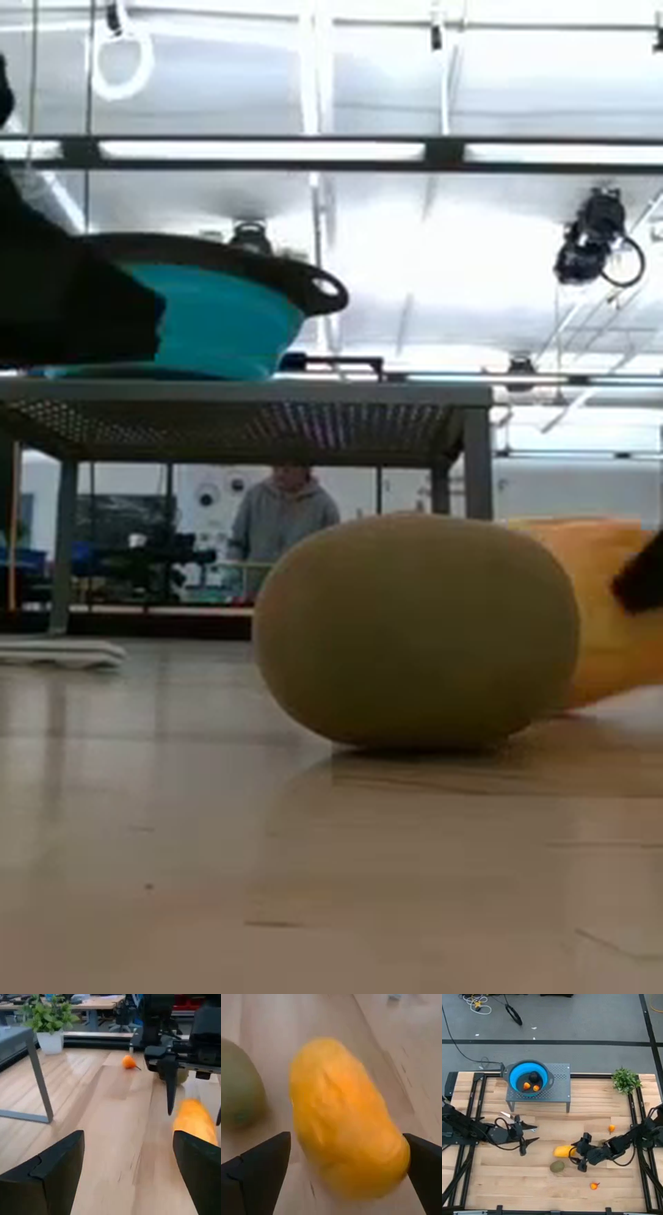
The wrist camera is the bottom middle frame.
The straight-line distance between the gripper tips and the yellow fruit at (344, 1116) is 3 centimeters.
